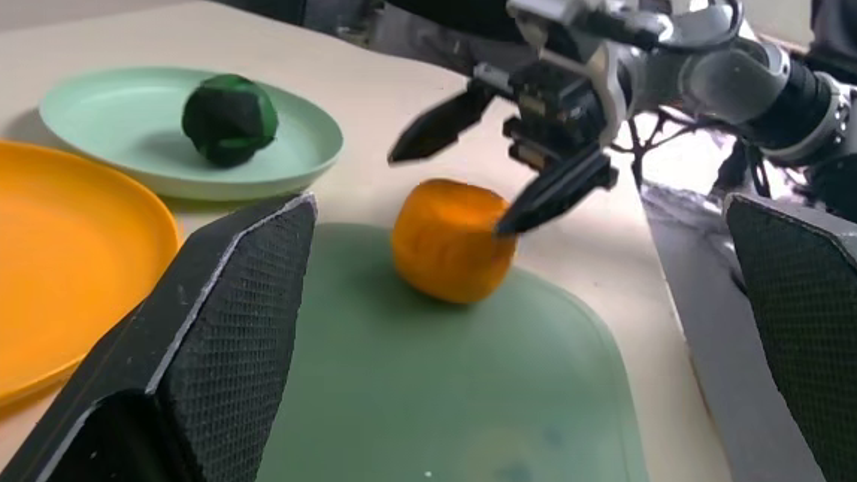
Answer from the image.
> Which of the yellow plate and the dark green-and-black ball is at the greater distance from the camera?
the dark green-and-black ball
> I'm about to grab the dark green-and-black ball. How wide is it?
5.7 cm
